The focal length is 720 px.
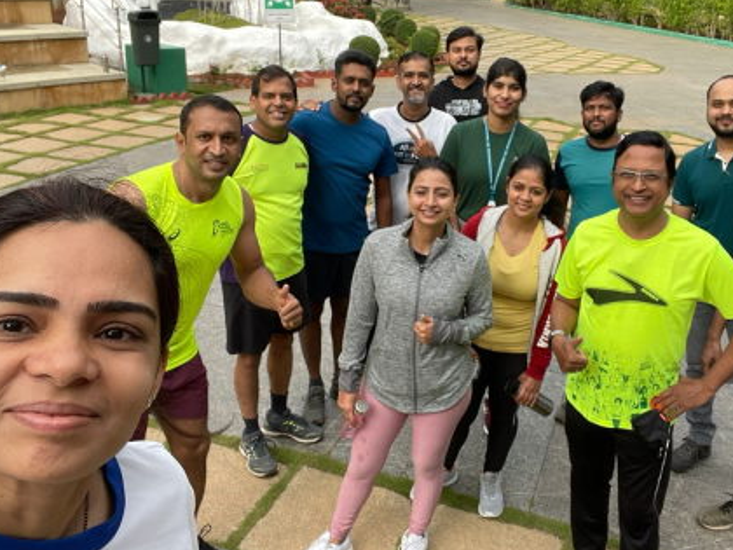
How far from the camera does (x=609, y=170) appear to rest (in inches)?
119

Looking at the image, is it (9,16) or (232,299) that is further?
(9,16)

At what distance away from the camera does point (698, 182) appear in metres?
2.97

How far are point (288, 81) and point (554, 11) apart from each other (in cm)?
2163

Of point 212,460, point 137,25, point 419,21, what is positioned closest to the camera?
point 212,460

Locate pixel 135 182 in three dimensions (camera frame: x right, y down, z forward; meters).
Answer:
(-0.74, -0.30, 2.39)

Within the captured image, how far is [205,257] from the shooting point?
2.41 metres

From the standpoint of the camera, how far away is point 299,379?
3.83 metres

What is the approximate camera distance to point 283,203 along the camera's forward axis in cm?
312

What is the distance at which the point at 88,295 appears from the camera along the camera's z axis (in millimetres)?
903

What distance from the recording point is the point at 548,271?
2646 millimetres

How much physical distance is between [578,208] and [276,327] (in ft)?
4.69

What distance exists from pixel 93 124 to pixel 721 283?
26.1 feet

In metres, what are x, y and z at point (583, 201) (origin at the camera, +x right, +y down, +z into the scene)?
(0.96, -0.32, 3.08)

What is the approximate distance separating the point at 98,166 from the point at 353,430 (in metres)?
5.29

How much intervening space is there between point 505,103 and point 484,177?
13.7 inches

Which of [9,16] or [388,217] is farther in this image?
[9,16]

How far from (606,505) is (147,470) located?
5.69ft

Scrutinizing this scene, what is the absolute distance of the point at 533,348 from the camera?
2661 mm

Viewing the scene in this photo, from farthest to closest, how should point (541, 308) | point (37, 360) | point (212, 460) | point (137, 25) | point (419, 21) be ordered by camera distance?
point (419, 21) → point (137, 25) → point (212, 460) → point (541, 308) → point (37, 360)

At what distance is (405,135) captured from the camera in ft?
11.7

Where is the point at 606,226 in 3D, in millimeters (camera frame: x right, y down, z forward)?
(766, -155, 2225)

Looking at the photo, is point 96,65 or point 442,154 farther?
point 96,65
